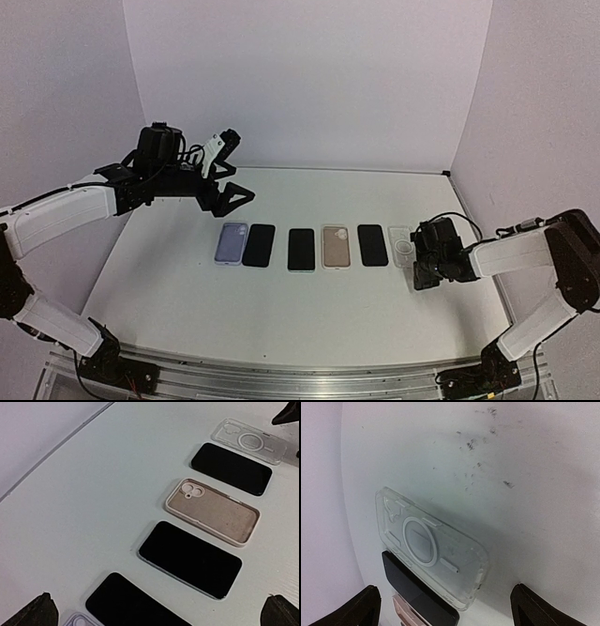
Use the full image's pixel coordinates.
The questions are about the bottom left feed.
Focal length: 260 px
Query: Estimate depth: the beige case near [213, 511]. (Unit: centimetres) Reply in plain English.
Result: The z-distance from the camera to the beige case near [213, 511] is 42.5 cm.
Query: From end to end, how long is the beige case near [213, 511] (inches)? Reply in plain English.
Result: The actual length of the beige case near [213, 511] is close to 5.9 in.
